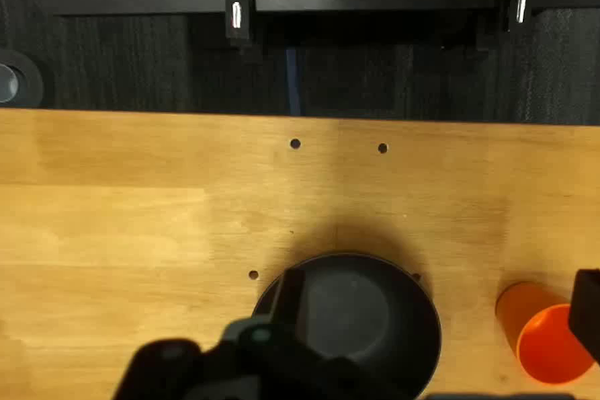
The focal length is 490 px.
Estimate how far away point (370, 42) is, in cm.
123.5
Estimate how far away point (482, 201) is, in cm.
47.9
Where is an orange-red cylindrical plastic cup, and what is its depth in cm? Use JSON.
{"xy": [532, 312], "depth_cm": 44.5}
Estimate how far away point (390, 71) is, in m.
1.26
